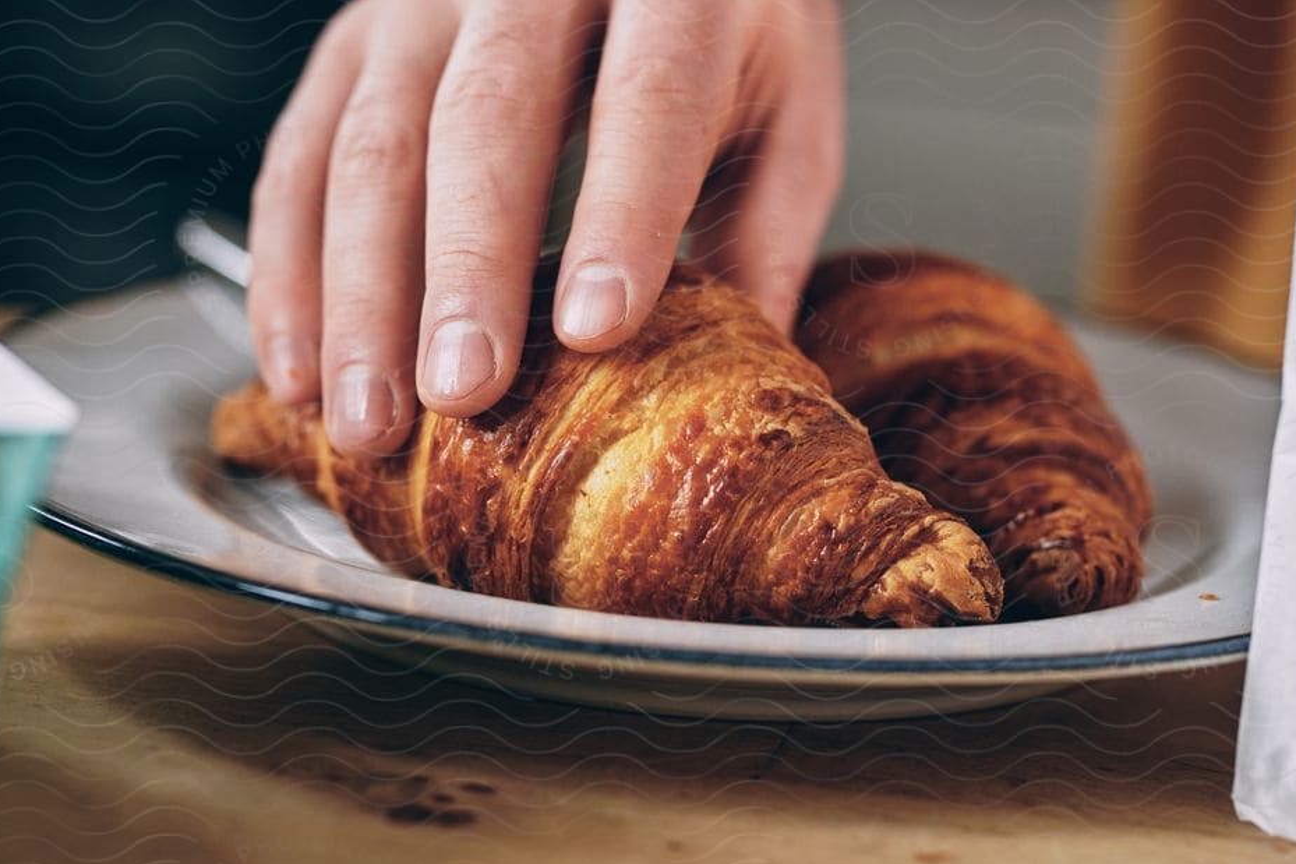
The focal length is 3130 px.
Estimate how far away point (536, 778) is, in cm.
56.4
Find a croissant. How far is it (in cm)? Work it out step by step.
Position in the image: (648, 483)
Endpoints: (211, 432), (980, 545)
Apparent size = √((980 - 211)² + (545 - 432)²) = 777 px
True size ≈ 14.8 cm
Distance from the camera = focal length × true size / apparent size = 3130 × 14.8 / 777 = 59.6 cm
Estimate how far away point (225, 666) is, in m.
0.604
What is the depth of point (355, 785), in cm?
56.1
